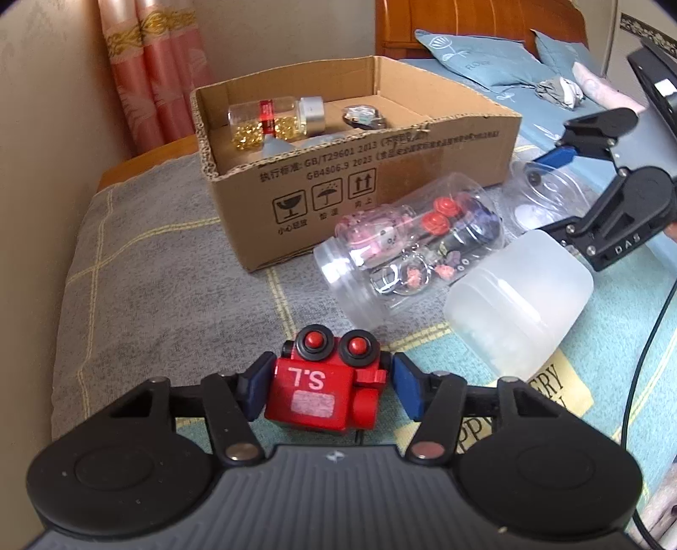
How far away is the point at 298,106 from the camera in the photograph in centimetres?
26.6

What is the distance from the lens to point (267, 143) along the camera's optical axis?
203 mm

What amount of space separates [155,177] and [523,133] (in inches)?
31.43

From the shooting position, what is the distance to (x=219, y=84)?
294mm

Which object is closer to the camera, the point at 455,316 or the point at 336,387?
the point at 336,387

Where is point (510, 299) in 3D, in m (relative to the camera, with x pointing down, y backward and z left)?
(0.007, -0.137, -0.085)

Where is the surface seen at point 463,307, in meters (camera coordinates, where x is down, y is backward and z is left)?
(0.012, -0.156, -0.067)

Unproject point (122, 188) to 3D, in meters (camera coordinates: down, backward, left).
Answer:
(-0.108, -0.285, 0.239)

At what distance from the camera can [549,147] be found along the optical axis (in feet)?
1.876

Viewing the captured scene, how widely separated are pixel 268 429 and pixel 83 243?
0.259 meters

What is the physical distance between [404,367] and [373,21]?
4.840 ft

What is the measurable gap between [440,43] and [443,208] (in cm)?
122.5

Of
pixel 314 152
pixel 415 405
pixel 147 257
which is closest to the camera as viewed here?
pixel 415 405

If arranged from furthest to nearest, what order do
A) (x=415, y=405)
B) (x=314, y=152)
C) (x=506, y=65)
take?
1. (x=506, y=65)
2. (x=314, y=152)
3. (x=415, y=405)

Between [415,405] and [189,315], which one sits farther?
[189,315]

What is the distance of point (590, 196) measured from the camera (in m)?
0.266

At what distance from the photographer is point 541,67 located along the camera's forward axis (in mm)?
936

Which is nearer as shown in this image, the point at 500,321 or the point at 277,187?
the point at 500,321

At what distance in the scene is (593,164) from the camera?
1.751ft

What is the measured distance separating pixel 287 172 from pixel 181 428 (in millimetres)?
149

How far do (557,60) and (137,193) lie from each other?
190.9 centimetres

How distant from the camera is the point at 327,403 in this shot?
0.409ft

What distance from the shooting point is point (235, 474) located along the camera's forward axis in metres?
0.052
